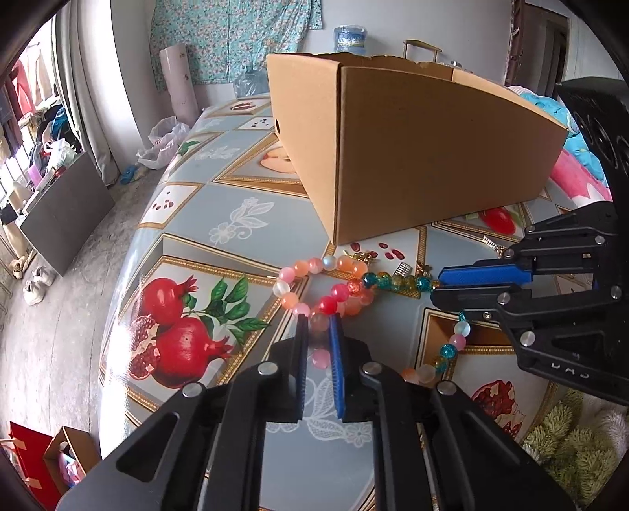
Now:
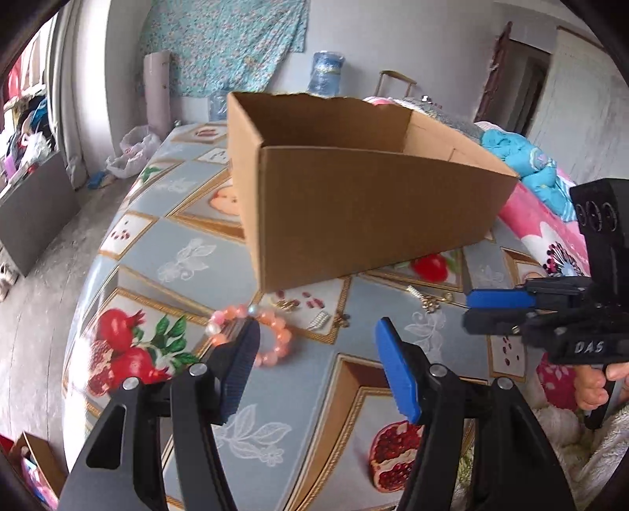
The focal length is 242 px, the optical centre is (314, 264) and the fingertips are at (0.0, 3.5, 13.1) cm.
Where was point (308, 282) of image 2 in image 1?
[383, 233]
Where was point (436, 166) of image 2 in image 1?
[501, 104]
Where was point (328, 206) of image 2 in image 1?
[408, 140]
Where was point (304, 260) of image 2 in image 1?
[381, 205]
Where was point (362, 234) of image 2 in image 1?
[438, 177]
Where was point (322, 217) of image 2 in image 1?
[402, 153]
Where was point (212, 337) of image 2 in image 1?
[281, 298]
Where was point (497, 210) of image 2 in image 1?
[550, 167]
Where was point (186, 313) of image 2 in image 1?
[246, 275]
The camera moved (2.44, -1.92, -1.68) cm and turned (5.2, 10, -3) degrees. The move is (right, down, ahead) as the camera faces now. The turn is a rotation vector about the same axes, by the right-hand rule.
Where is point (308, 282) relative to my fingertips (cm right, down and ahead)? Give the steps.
Same point in image 1: (383, 233)
Lens distortion: small
Without the rotation = (383, 233) rotated by (-5.2, -10, 3) degrees = (340, 258)
Parallax in x = 340 - 308 = 32 px
Pixels from centre = 340 - 314 = 26 px
Depth = (focal length · move right - pixels from centre · move ahead) / parallax = (242 · 2.44 - 26 · (-1.68)) / 32 = (590.48 - (-43.68)) / 32 = 634.16 / 32 = 19.8 cm
Right of the camera = (x - centre x) · depth / focal length = (308 - 314) · 19.8 / 242 = -0.5 cm
Down from the camera = (y - centre y) · depth / focal length = (282 - 264) · 19.8 / 242 = 1.5 cm
From the fingertips = (right, down, depth) - fingertips = (-0.5, 1.5, 19.8) - (0.0, 3.5, 13.1) = (-0.5, -2.0, 6.7) cm
Between the fingers? no
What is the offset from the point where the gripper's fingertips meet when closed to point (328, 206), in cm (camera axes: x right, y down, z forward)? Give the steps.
Same point in image 1: (408, 140)
Lens distortion: too large to triangulate
Depth ≈ 13.5 cm
Right of the camera = (x - centre x) · depth / focal length = (328 - 314) · 13.5 / 242 = 0.8 cm
Down from the camera = (y - centre y) · depth / focal length = (206 - 264) · 13.5 / 242 = -3.2 cm
From the fingertips = (right, down, depth) - fingertips = (0.8, -3.2, 13.5) - (0.0, 3.5, 13.1) = (0.8, -6.7, 0.4) cm
Between the fingers? no
